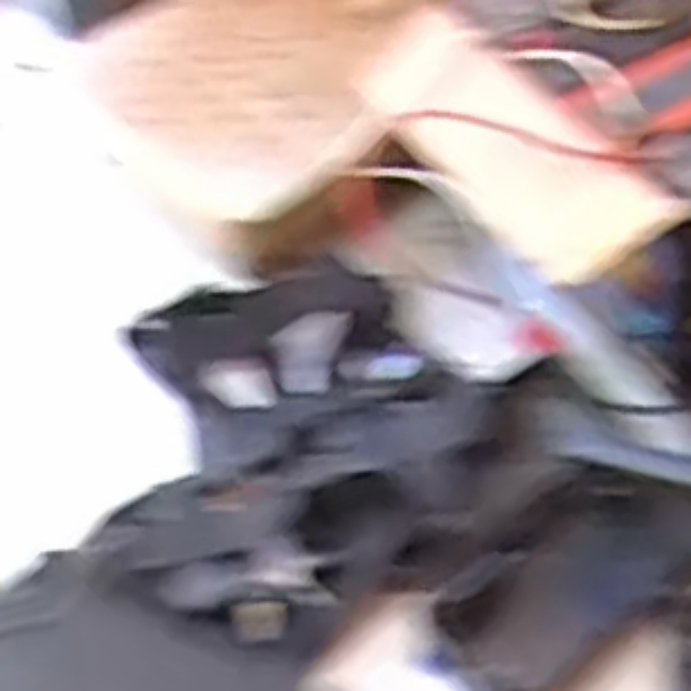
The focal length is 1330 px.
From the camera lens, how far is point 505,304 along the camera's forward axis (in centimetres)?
103.2

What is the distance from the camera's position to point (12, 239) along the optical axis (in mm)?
1157

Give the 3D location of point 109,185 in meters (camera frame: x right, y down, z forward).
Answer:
(-0.201, -0.136, 1.137)

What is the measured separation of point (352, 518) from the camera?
931 millimetres

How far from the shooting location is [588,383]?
1.044m

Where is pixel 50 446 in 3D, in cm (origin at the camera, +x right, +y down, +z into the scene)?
(-23.5, 7.9, 109.8)

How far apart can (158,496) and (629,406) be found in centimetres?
35.9

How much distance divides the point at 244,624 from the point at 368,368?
0.225 m

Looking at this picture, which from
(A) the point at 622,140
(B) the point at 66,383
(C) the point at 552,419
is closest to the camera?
(A) the point at 622,140

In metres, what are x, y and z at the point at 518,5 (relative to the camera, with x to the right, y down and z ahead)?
(0.135, -0.263, 1.010)

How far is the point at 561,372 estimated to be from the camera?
3.369 feet

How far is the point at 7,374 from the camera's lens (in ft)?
3.720

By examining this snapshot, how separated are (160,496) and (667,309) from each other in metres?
0.384

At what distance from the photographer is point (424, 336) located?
1045 mm

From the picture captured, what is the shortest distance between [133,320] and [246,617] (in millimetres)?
307

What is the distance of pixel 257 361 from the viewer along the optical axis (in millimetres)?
1061

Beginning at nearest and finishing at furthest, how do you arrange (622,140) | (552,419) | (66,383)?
(622,140), (552,419), (66,383)

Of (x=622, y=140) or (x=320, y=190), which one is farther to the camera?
(x=320, y=190)

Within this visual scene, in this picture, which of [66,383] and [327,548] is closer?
[327,548]

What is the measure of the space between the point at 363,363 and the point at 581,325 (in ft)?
0.567

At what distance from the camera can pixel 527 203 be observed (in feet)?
2.955

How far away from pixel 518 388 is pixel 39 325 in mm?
410
